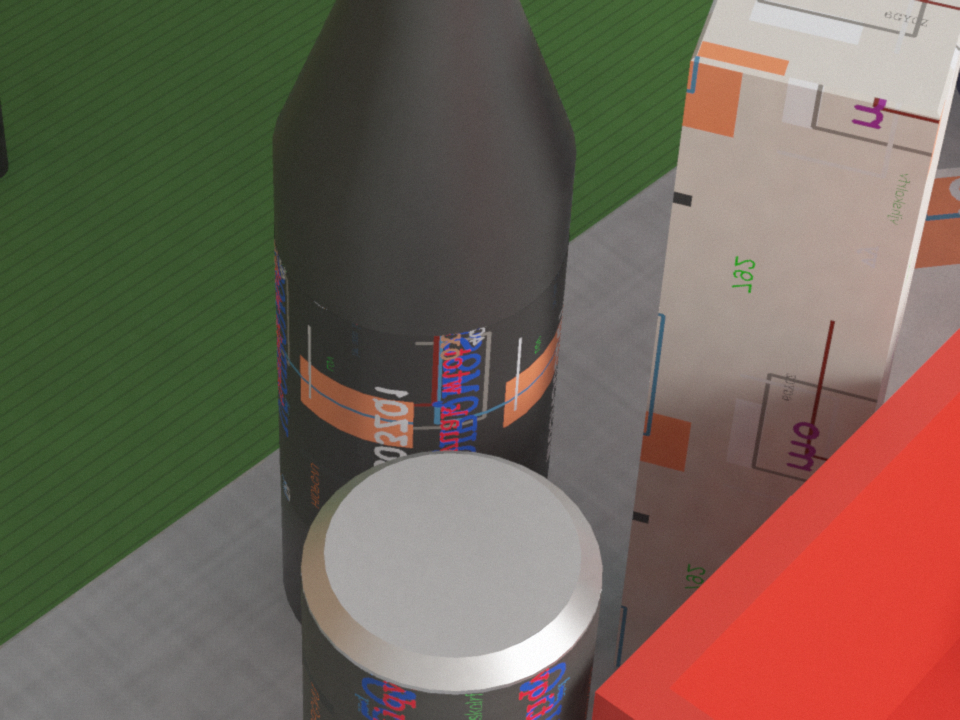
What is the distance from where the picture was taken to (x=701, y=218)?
0.521 meters

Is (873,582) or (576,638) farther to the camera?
(873,582)

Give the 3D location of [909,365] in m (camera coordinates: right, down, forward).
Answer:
(0.108, 0.001, 0.697)

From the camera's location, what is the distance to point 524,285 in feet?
1.785

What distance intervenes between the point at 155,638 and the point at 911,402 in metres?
0.196

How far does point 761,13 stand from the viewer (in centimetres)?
50.2

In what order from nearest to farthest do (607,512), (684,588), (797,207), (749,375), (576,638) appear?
(576,638) → (797,207) → (749,375) → (684,588) → (607,512)

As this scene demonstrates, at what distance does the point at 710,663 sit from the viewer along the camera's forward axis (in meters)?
0.496

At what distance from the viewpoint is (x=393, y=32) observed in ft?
1.656

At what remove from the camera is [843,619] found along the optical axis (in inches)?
21.69

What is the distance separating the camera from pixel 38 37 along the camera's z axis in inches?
73.40

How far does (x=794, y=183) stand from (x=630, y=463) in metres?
0.177

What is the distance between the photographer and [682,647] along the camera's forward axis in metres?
0.490

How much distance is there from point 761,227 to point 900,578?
0.093 metres

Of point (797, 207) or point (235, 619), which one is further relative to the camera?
point (235, 619)

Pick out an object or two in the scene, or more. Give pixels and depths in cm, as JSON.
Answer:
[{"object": "box", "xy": [780, 268], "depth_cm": 52.5}]

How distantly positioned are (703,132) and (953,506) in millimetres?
114

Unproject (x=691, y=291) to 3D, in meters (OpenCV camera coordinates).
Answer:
(0.041, -0.013, 0.536)
